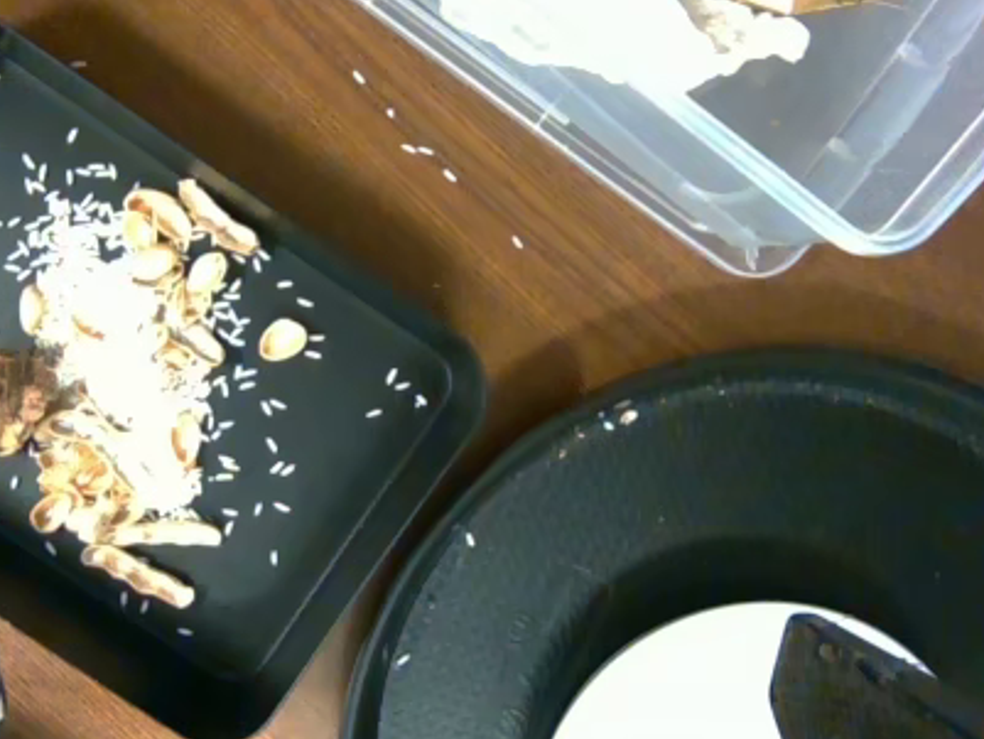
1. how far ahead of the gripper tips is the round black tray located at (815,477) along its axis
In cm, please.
21.3
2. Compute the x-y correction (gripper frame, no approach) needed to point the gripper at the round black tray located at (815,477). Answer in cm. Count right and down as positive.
(+17.8, +11.2)
